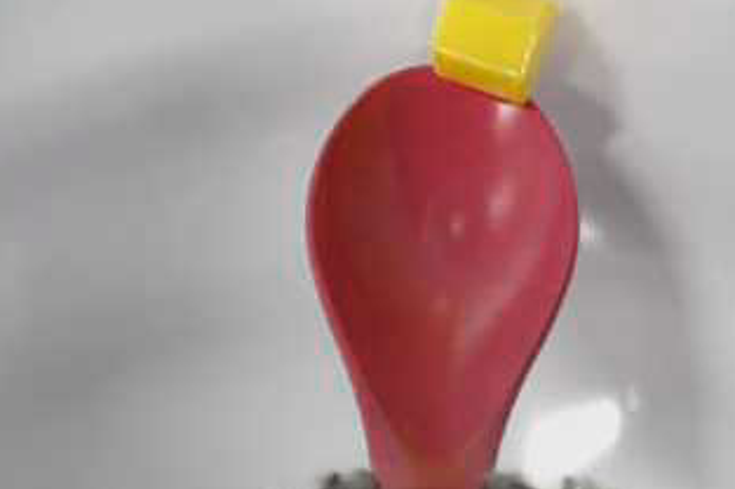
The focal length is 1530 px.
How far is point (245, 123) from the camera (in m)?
0.238
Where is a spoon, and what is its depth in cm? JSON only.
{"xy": [437, 316], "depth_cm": 18.4}
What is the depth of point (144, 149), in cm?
23.4
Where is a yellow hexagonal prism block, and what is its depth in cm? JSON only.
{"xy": [494, 31], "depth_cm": 19.8}
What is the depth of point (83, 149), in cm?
22.7
